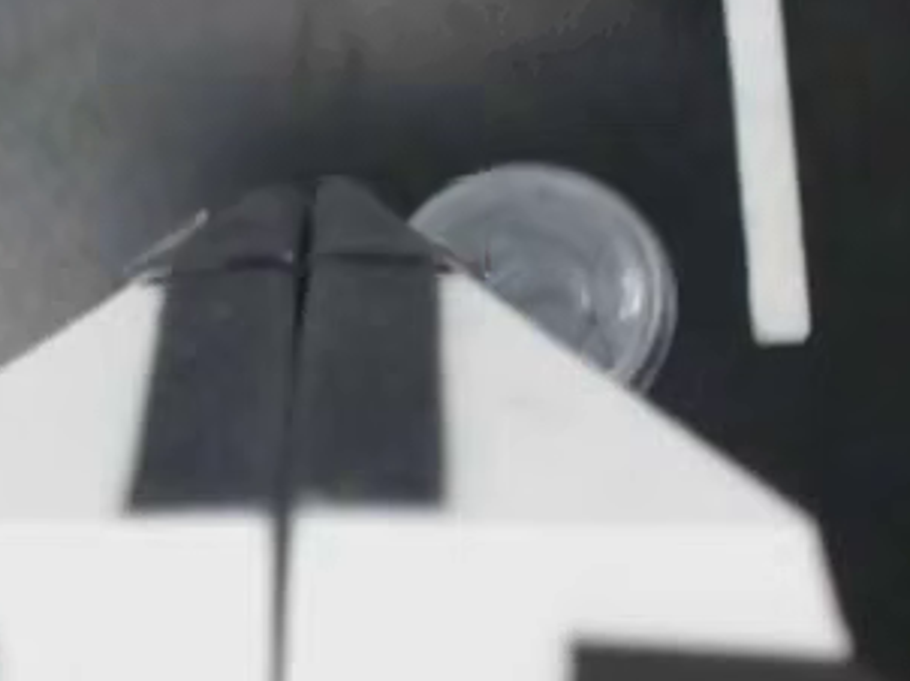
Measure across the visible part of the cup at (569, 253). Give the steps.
Real size ≈ 4.6 cm
Edge pixels: (464, 175), (674, 332)
Size in pixels = √((674 - 464)² + (332 - 175)²) = 262 px
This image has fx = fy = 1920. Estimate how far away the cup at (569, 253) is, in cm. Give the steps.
Depth = focal length · real size / size in pixels = 1920 · 4.6 / 262 = 33.7 cm
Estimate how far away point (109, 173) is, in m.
0.352
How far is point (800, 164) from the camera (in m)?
0.327
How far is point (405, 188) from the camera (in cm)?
34.0
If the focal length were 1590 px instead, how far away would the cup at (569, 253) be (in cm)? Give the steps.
Depth = focal length · real size / size in pixels = 1590 · 4.6 / 262 = 27.9 cm
